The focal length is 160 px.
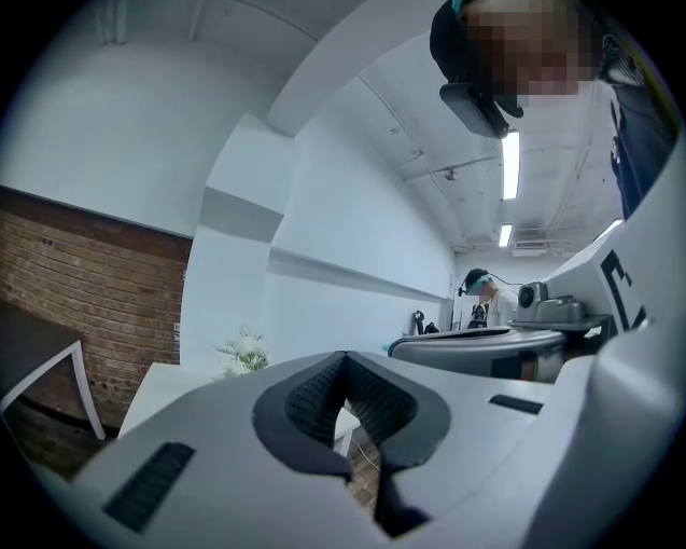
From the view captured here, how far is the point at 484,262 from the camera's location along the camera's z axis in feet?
10.380

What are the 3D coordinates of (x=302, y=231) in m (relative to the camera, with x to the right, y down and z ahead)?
(-0.259, -0.273, 1.000)

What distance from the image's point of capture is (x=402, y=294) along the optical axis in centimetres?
204.8

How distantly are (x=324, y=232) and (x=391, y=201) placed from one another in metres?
1.057

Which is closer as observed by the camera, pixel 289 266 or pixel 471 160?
pixel 289 266

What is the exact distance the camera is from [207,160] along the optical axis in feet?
1.957

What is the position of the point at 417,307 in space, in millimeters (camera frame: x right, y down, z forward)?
(1144, 517, 2367)

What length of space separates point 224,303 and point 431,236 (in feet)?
9.590

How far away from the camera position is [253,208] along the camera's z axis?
2.155 ft

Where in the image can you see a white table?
[161, 387]

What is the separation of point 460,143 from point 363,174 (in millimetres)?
1192

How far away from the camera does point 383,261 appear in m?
1.593

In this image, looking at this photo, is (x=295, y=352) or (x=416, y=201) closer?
(x=295, y=352)

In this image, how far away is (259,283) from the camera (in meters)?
0.789

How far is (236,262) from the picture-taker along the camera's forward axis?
0.712 m

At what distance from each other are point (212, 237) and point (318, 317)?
859 mm

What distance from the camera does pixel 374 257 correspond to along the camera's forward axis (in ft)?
4.895

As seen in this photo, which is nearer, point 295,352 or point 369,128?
point 295,352
